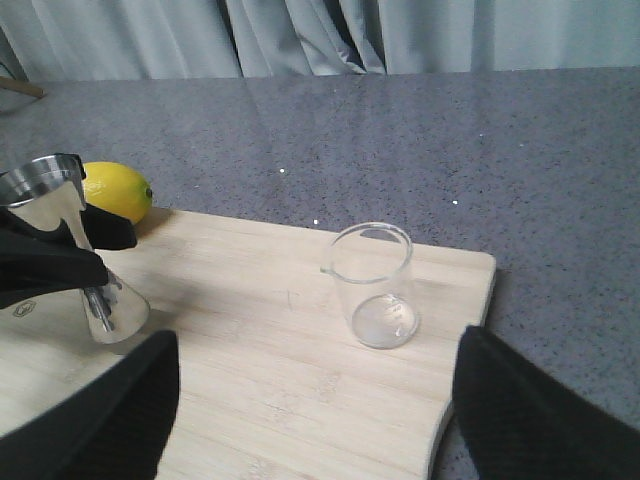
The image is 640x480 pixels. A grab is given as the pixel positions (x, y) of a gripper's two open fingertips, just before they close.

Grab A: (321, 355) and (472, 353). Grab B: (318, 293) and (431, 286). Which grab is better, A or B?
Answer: B

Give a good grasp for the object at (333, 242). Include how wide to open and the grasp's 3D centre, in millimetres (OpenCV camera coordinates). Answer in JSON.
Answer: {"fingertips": [[312, 297], [434, 274]], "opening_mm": 73, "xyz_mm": [29, 34, 288]}

